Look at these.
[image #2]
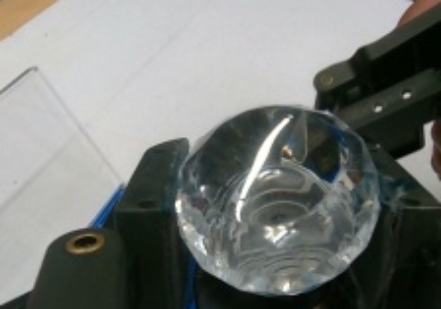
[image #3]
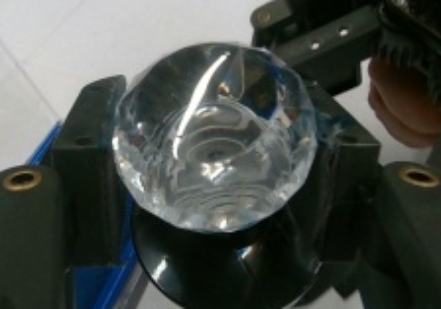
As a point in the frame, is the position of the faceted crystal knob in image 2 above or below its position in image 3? below
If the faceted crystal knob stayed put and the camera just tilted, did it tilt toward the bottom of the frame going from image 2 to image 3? yes
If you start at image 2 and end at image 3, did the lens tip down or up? down
